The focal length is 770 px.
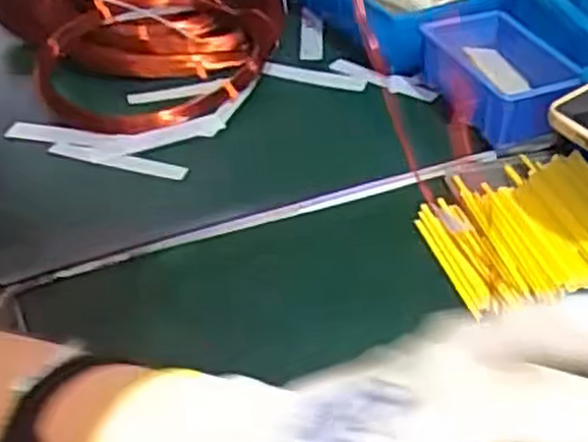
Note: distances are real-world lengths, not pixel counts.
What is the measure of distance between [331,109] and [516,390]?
0.56m

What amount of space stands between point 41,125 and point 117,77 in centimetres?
8.8

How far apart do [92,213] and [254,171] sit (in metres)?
0.12

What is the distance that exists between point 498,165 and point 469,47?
15.9cm

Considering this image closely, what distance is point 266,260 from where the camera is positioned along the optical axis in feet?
1.91

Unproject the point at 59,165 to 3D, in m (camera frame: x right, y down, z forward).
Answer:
(-0.179, -0.042, 0.650)

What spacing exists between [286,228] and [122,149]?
0.508ft

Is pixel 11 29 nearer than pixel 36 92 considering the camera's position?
No

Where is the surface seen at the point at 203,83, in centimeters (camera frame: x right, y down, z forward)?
(-7.7, -12.3, 72.9)

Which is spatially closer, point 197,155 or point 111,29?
point 197,155

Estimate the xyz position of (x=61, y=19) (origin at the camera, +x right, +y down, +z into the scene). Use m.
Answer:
(-0.215, -0.190, 0.801)

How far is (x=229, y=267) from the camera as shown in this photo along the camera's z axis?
576 mm

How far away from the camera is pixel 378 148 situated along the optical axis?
65.7 cm

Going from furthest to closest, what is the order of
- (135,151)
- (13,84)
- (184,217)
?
(13,84), (135,151), (184,217)

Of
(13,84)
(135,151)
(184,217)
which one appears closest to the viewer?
(184,217)

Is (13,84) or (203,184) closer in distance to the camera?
(203,184)

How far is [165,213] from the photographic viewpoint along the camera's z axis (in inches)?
23.41

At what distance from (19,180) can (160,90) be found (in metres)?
0.15

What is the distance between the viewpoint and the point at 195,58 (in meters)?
0.76

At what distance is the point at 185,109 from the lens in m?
0.70

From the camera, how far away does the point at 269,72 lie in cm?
76.6

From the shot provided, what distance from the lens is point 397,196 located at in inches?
24.60

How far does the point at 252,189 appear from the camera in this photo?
611 mm
